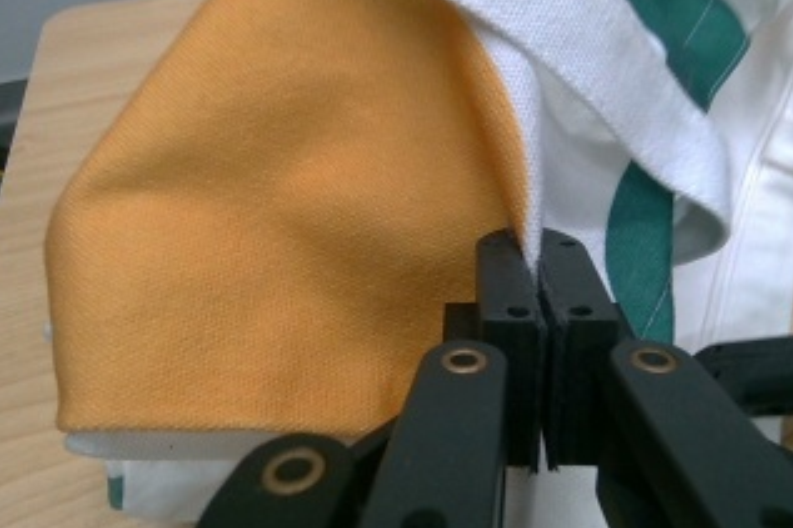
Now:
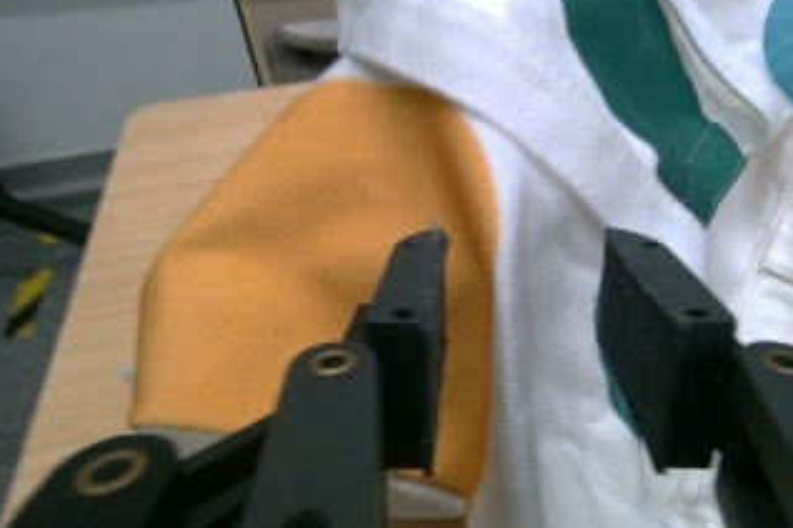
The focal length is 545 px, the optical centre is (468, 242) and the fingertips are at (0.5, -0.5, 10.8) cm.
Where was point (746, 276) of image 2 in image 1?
[746, 168]
